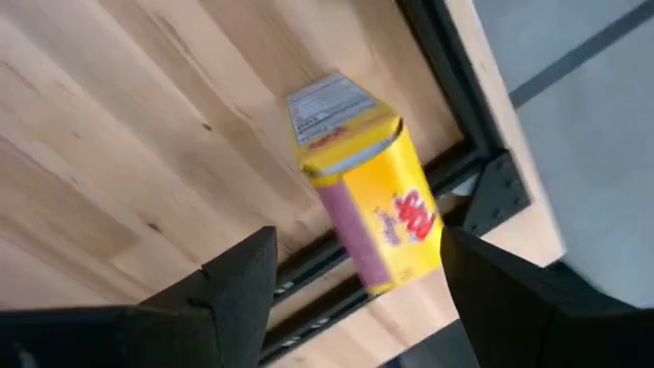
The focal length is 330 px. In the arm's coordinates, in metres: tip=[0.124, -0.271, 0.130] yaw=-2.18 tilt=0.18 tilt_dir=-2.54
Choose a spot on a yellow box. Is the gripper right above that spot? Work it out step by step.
Yellow box: at (358, 158)
Where the gripper would land: (356, 221)
Offset right in the picture ≈ 0.000 m
Offset up in the picture ≈ 0.024 m
Picture right, in the arm's axes = (cos(yaw), sin(yaw)) = (cos(-2.18), sin(-2.18)) = (-0.572, -0.820)
Picture up, in the arm's axes = (-sin(yaw), cos(yaw)) = (0.820, -0.572)
Move = offset right × picture right + offset up × picture up = 0.000 × (-0.572, -0.820) + 0.024 × (0.820, -0.572) = (0.020, -0.014) m
New position = tip + move = (0.124, -0.271) + (0.020, -0.014) = (0.144, -0.285) m
Distance to move = √(0.020² + (-0.014)²) = 0.024 m
Lined up (within 0.02 m)? 0.024 ≥ 0.02, so no
